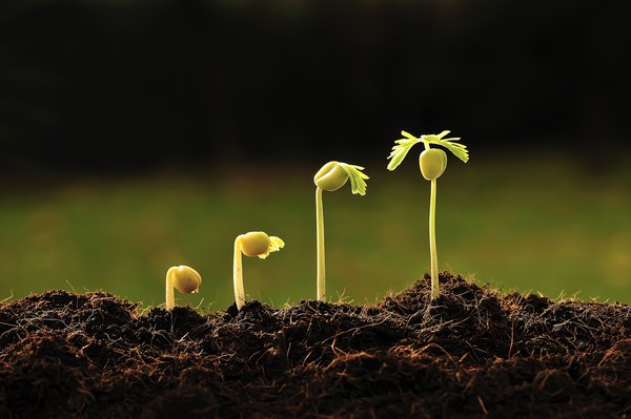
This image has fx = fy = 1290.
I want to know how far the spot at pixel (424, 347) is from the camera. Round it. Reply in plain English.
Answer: It's about 18in away.
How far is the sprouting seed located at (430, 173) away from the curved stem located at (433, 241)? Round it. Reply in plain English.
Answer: About 1in.
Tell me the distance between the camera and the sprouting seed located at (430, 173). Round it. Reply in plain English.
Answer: 19in or so.
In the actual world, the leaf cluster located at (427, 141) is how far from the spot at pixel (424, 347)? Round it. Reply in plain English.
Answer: Looks like 3in.
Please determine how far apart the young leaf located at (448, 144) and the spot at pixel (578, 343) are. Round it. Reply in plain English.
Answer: I'd say 4in.
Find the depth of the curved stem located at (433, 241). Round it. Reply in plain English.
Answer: The curved stem located at (433, 241) sits about 19in away.
